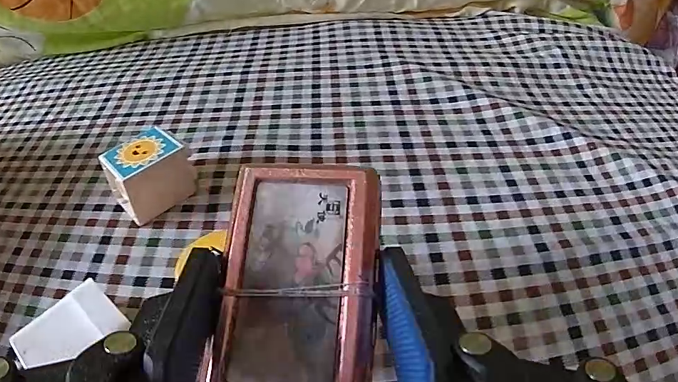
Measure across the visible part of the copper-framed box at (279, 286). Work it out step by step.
True size ≈ 3.9 cm
Edges: (225, 278), (373, 301)
Size in the image = sqrt((373 - 225)^2 + (301 - 278)^2) = 150 px
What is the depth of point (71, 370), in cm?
6.6
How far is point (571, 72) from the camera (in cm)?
31.0
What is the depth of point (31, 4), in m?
0.348
